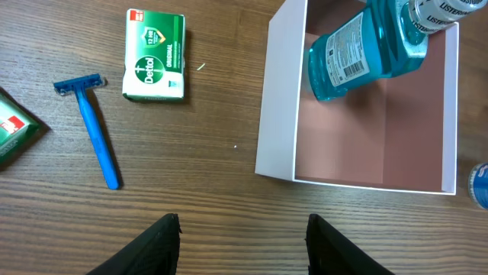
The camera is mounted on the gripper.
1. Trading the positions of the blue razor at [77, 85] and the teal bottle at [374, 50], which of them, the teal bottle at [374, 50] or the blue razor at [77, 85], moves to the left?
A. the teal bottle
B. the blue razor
A
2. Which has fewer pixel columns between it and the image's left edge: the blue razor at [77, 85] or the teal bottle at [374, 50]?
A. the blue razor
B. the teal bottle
A
